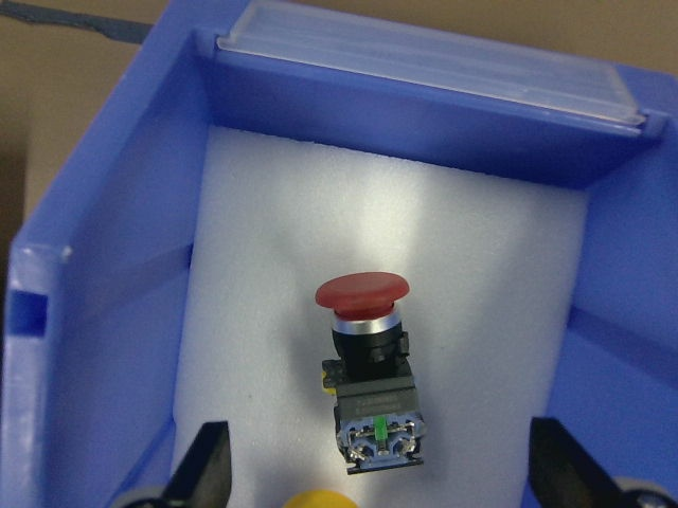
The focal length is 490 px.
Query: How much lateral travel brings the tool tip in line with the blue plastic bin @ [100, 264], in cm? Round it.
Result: left 8
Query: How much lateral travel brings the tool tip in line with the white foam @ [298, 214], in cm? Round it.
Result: left 3
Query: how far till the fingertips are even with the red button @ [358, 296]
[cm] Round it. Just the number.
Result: 4
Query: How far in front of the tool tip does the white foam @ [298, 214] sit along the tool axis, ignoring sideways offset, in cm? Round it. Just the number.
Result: 7
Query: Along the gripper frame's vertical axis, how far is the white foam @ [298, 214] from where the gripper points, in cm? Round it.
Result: up 7
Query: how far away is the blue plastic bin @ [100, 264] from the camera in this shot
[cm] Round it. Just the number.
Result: 13
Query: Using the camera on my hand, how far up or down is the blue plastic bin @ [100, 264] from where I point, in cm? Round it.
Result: up 6
